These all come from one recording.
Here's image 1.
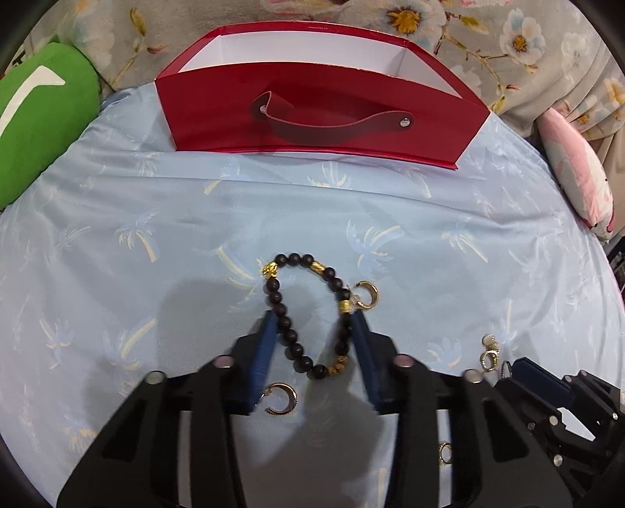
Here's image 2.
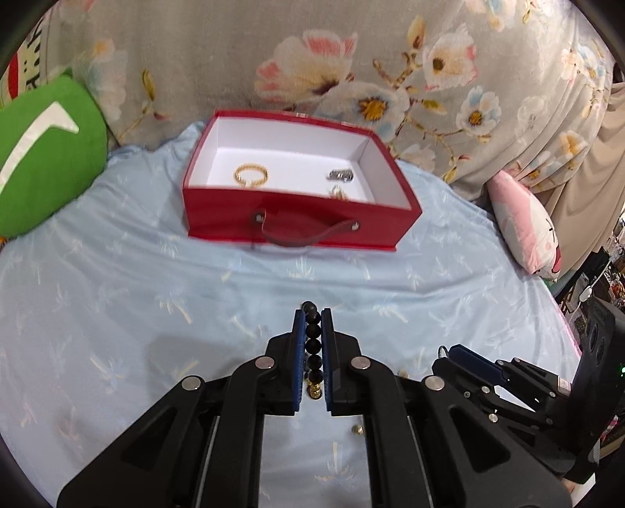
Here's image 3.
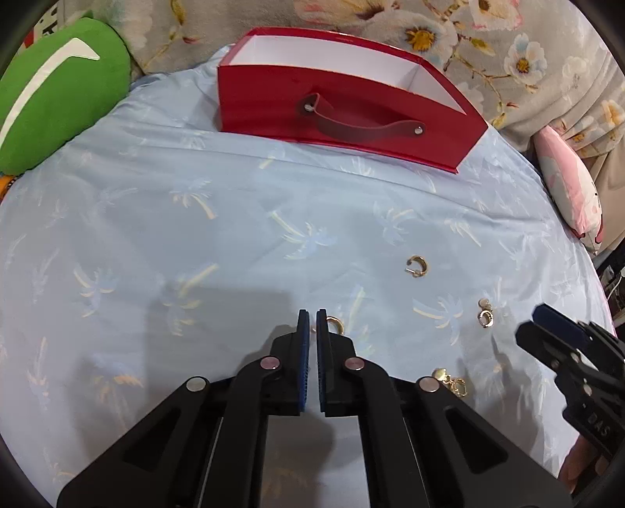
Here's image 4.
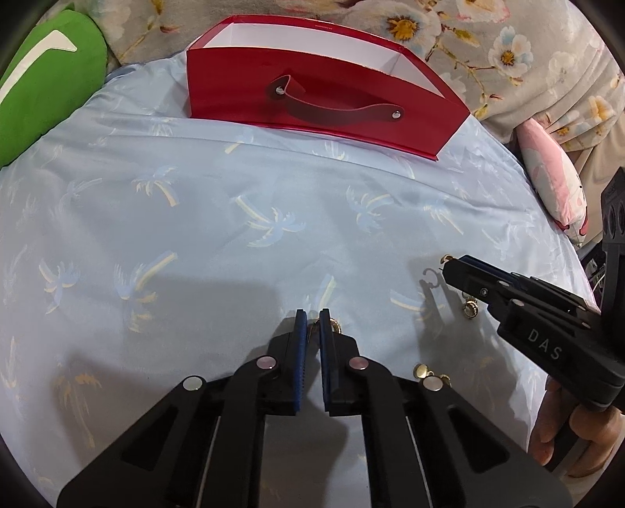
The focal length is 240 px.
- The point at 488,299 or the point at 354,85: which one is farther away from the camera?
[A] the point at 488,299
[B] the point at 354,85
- [B]
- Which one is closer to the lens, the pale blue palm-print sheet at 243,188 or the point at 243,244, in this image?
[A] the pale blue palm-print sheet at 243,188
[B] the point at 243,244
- [B]
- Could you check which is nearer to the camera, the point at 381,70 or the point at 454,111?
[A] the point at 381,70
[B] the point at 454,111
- [B]
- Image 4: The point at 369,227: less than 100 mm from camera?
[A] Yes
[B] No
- [B]
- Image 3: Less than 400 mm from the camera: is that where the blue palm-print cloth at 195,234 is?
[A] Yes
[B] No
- [A]
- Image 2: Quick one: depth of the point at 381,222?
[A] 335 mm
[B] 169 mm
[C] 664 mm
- [A]
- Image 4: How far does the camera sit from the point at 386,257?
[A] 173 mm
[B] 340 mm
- [A]
